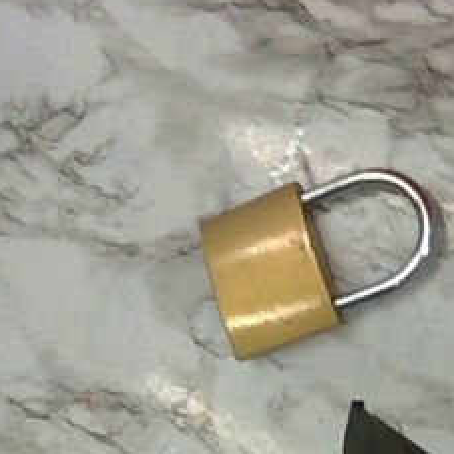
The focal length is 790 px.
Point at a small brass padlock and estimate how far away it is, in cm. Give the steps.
Position in the image: (264, 256)
Endpoints: (214, 291), (433, 212)
Span in the image = √((433 − 214)² + (291 − 212)²) = 233 px
Physical span ≈ 9.9 cm
Distance from the camera = focal length × physical span ÷ span in the image = 790 × 9.9 ÷ 233 = 33.6 cm
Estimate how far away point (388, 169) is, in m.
0.34
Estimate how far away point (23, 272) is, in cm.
43.3
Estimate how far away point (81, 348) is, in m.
0.41
